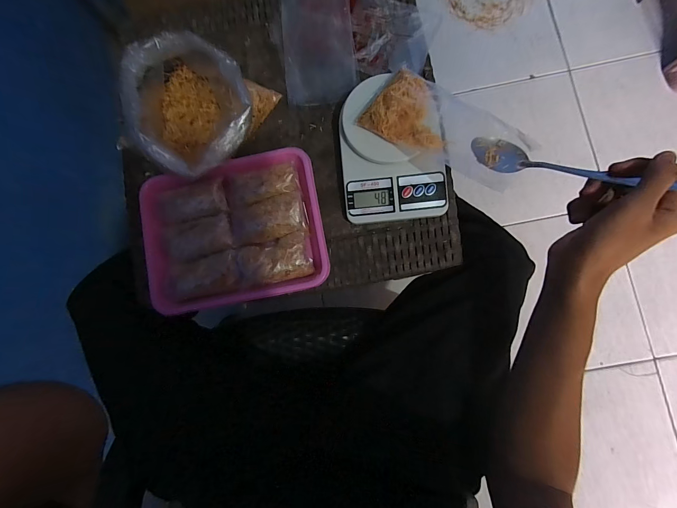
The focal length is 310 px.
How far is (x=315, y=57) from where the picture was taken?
1.402 ft

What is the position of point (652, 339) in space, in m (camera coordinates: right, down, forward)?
(0.782, 0.214, 0.762)

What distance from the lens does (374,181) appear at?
389 mm

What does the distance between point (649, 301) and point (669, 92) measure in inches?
21.99

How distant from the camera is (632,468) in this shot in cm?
73.1

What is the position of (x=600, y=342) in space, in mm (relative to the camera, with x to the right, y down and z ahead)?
(657, 223, 769)

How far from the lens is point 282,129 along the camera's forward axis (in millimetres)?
423

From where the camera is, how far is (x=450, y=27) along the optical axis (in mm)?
884

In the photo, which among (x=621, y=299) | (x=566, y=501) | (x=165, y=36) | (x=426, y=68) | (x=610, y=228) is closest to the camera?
(x=610, y=228)

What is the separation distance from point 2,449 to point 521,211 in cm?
93.9

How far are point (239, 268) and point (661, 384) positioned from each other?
3.369 ft

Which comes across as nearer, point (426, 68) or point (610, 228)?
point (610, 228)

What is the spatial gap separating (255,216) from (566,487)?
0.428 metres

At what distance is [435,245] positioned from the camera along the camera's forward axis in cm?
39.4

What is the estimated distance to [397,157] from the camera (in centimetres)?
38.3

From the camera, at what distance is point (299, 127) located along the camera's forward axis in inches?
16.65

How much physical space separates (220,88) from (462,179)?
65.4 cm

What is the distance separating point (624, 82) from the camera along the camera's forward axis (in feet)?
2.696

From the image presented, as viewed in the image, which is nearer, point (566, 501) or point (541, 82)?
point (566, 501)

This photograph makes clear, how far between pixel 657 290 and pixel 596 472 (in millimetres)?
476

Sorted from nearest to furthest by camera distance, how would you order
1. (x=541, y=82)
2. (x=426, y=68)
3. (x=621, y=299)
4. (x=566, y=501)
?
(x=566, y=501) → (x=426, y=68) → (x=621, y=299) → (x=541, y=82)

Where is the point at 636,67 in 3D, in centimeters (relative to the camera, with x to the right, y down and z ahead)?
(79.5, -49.7, 81.9)

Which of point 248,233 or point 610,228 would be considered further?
point 248,233
